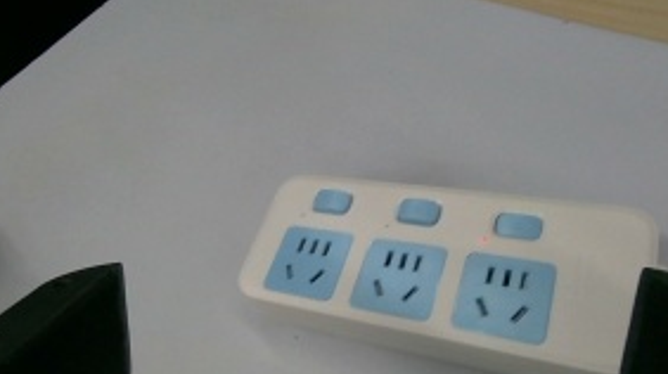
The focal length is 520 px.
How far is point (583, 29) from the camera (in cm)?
29.3
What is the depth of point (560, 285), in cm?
19.1
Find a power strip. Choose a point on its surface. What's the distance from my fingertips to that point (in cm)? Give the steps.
Where the fingertips would meet: pixel (362, 271), depth ≈ 11.2 cm
Power strip: pixel (479, 280), depth ≈ 20.1 cm
Forward = object depth - fingertip depth = 20.1 - 11.2 = 8.9 cm
Right of the fingertips ≈ 5.3 cm
Down from the fingertips ≈ 0.9 cm
Distance = sqrt(forward^2 + right^2 + down^2) = sqrt(8.9^2 + 5.3^2 + 0.9^2) = 10.4 cm
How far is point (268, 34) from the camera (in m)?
0.384
